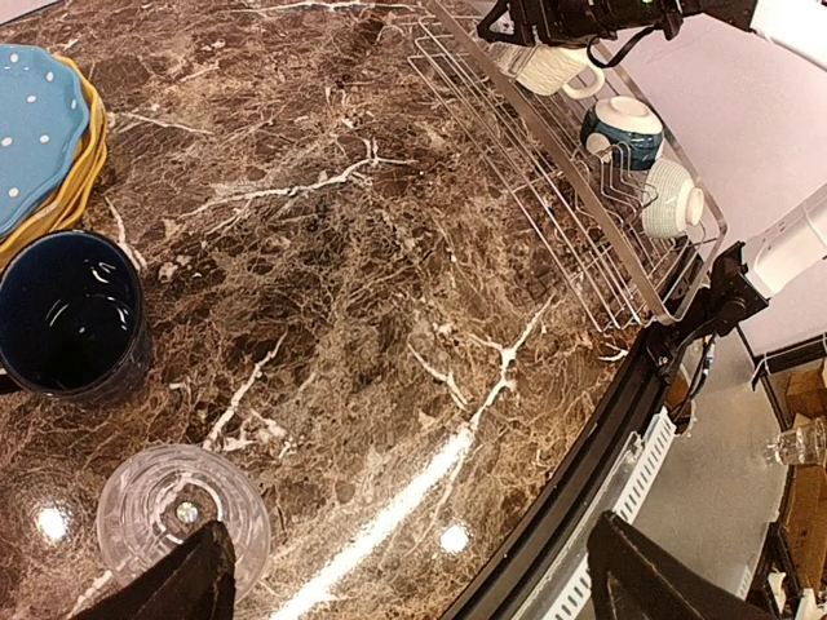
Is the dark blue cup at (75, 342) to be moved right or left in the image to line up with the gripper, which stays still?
right

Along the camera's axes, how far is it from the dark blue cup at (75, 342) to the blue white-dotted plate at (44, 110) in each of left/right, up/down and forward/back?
0.040 meters to the left, 0.165 meters up and 0.016 meters back

